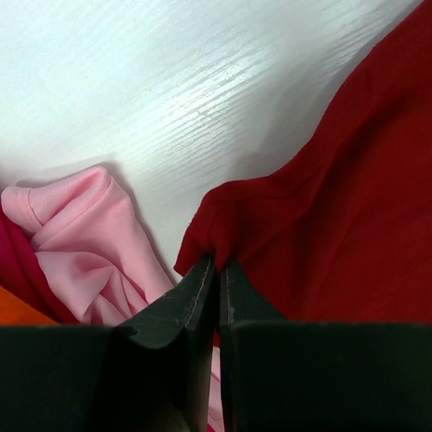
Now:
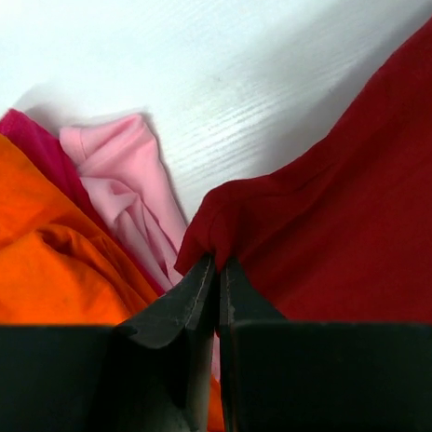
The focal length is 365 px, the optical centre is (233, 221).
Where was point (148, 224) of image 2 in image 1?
[131, 300]
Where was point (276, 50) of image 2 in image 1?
[282, 70]
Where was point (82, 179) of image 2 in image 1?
[38, 254]
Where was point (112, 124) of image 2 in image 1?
[69, 181]
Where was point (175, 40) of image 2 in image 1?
[141, 63]
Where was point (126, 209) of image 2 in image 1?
[100, 293]
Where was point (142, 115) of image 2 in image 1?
[108, 167]
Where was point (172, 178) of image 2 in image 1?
[156, 241]
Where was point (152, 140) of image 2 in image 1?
[124, 198]
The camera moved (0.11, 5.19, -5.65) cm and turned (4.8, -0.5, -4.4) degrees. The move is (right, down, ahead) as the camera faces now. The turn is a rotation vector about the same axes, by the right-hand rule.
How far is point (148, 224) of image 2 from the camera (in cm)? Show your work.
Same point in image 1: (131, 300)
Lens distortion: small
Without the rotation = (131, 300) rotated by (-4.8, 0.5, 4.4) degrees = (125, 324)
Parallax in y = 324 - 224 = 100 px
Pixels from centre = 324 - 221 = 103 px
Depth = (focal length · move down - pixels from centre · move ahead) / parallax = (365 · 5.19 - 103 · (-5.65)) / 100 = (1894.35 - (-581.95)) / 100 = 2476.3 / 100 = 24.8 cm
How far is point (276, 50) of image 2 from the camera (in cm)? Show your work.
Same point in image 1: (282, 70)
Lens distortion: small
Without the rotation = (282, 70) rotated by (-4.8, 0.5, 4.4) degrees = (294, 109)
Parallax in y = 109 - 50 = 59 px
Pixels from centre = 109 - 221 = -112 px
Depth = (focal length · move down - pixels from centre · move ahead) / parallax = (365 · 5.19 - (-112) · (-5.65)) / 59 = (1894.35 - 632.8) / 59 = 1261.55 / 59 = 21.4 cm
